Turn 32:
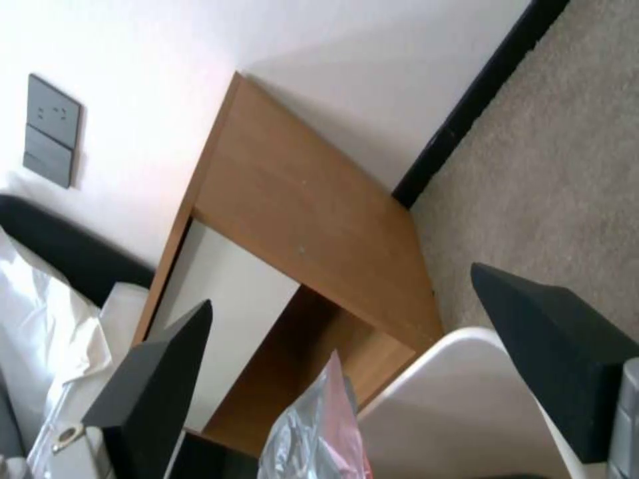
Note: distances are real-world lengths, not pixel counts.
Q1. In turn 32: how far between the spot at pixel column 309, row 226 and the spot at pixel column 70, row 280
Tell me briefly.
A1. 0.646 m

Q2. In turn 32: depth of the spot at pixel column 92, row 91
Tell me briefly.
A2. Close to 0.617 m.

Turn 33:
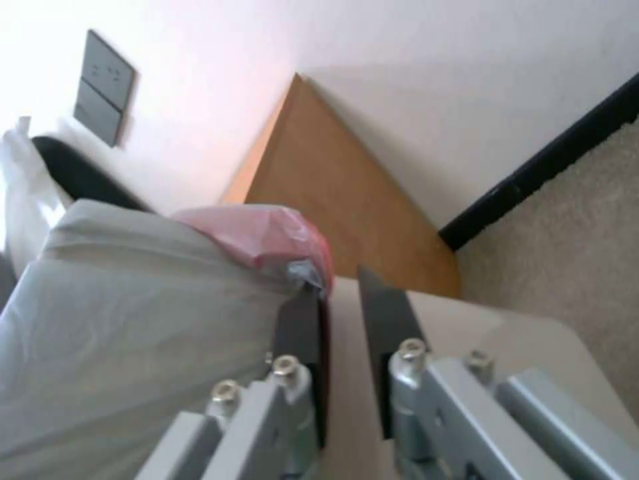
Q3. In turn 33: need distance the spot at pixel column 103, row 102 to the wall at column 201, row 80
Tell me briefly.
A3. Best guess: 0.230 m.

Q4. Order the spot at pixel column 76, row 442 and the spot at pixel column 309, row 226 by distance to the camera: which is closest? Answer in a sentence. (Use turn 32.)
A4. It looks like the spot at pixel column 76, row 442 is nearer.

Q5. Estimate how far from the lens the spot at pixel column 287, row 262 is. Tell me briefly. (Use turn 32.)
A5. 0.406 m.

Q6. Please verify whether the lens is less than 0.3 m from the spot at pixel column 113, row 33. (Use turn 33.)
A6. No

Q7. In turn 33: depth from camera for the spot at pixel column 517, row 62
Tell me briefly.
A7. Around 0.493 m.

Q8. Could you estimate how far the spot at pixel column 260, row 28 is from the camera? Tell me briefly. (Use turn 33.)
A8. About 0.533 m.

